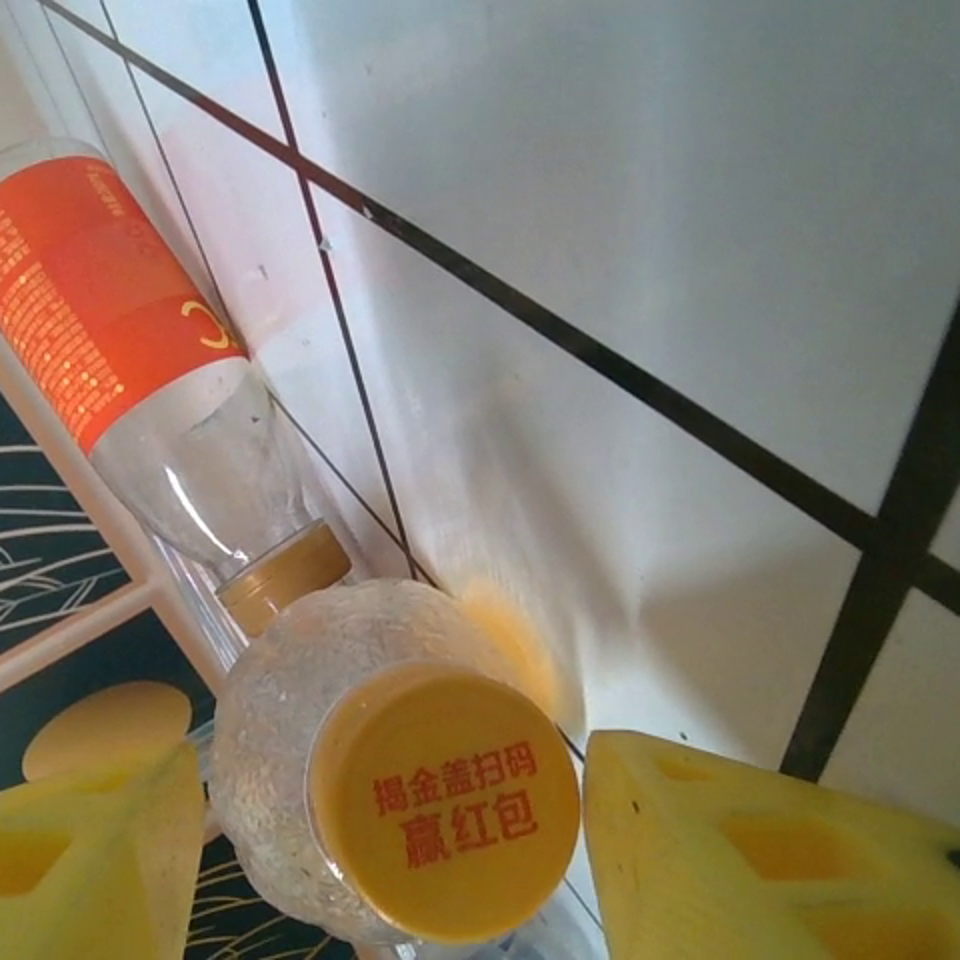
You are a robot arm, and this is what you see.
Tell me how wide the orange cap at (x=443, y=785) is. In mm, please.
31 mm.
Can you tell how far the orange cap at (x=443, y=785) is from the camera? In mm, please.
88 mm.
